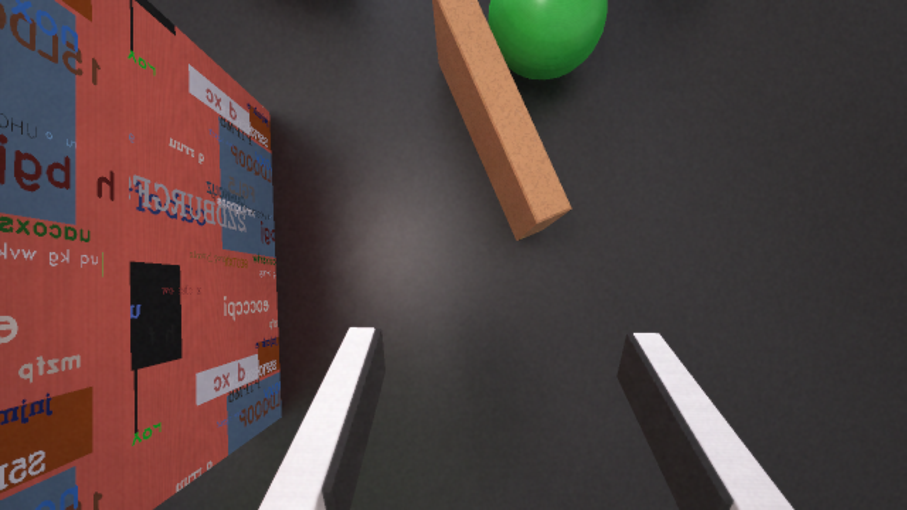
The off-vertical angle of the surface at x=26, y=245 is 0°.
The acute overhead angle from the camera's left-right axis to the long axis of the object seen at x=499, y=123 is 67°.
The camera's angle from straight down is 5°.
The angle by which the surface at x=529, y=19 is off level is 43°.
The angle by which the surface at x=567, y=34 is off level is 50°.
